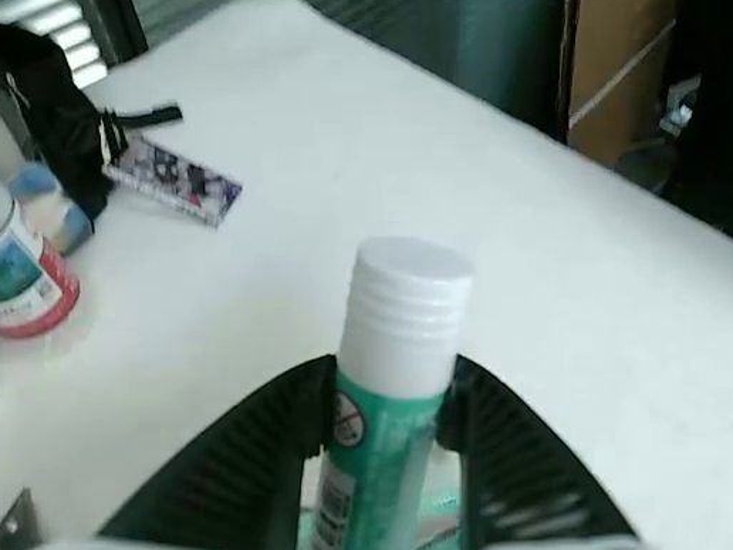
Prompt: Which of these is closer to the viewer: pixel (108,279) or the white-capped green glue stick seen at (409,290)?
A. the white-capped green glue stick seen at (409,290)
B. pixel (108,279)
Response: A

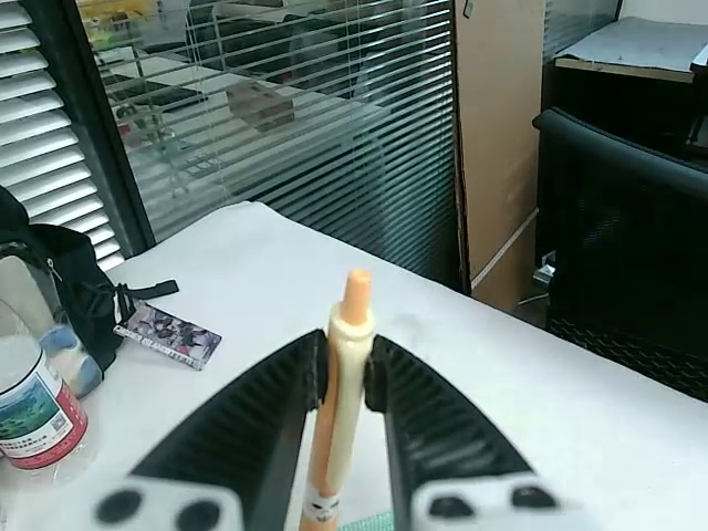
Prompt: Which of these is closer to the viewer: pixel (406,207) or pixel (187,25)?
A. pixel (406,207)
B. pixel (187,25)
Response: B

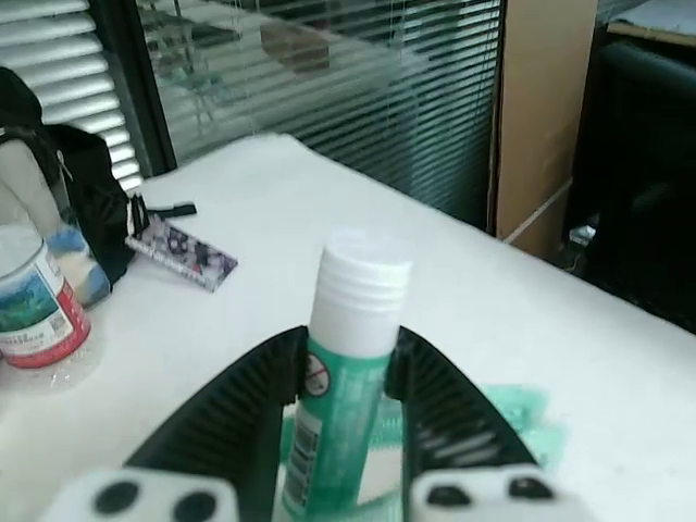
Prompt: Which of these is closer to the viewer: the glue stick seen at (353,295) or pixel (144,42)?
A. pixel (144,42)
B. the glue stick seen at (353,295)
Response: B

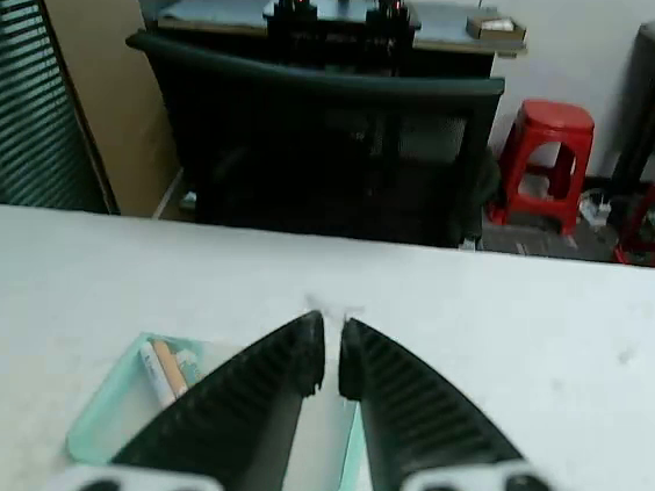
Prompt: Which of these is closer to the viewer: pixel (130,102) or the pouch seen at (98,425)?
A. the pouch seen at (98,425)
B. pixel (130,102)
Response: A

